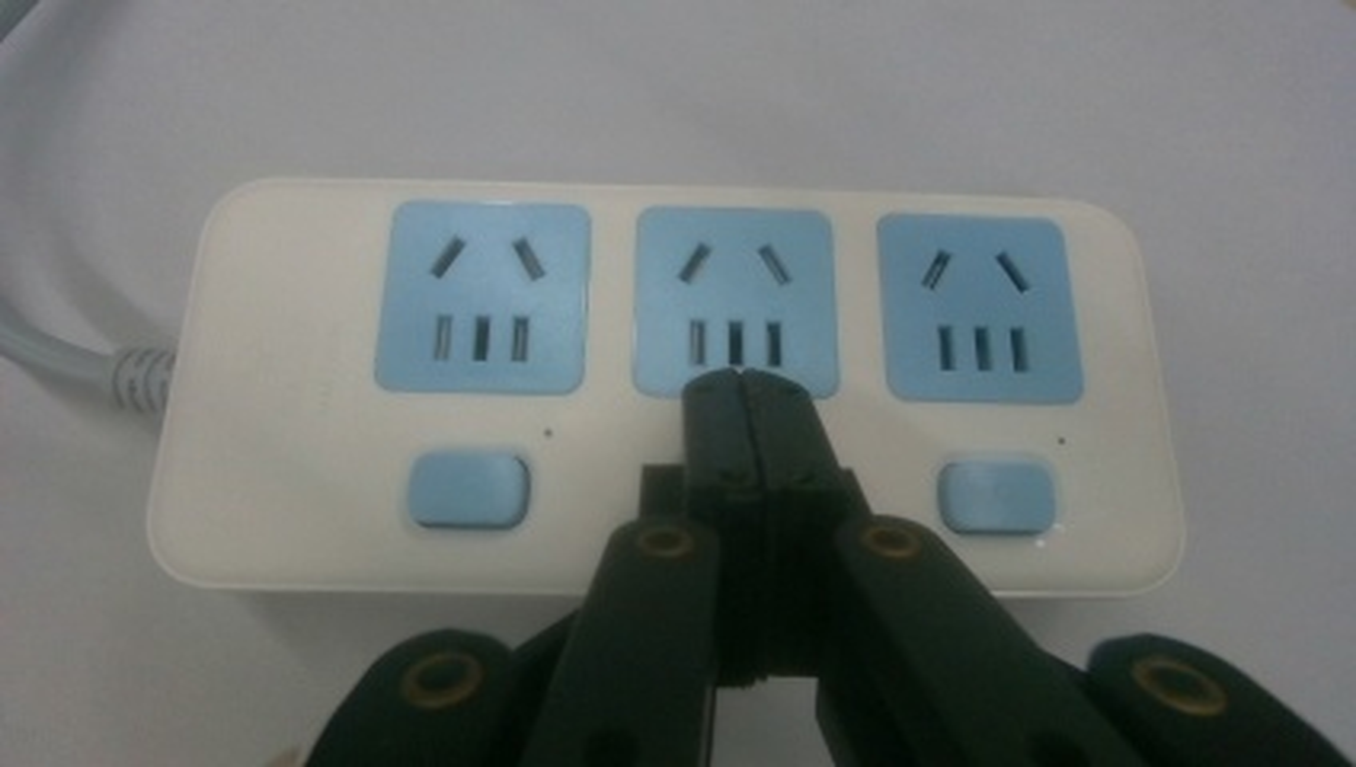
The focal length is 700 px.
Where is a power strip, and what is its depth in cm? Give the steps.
Location: (455, 333)
Edge pixels: (177, 381), (1162, 402)
Size in pixels = √((1162 - 177)² + (402 - 381)²) = 985 px
True size ≈ 16.3 cm
Distance from the camera = focal length × true size / size in pixels = 700 × 16.3 / 985 = 11.6 cm
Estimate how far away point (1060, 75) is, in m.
0.168
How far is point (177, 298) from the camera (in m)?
0.145
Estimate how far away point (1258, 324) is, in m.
0.154
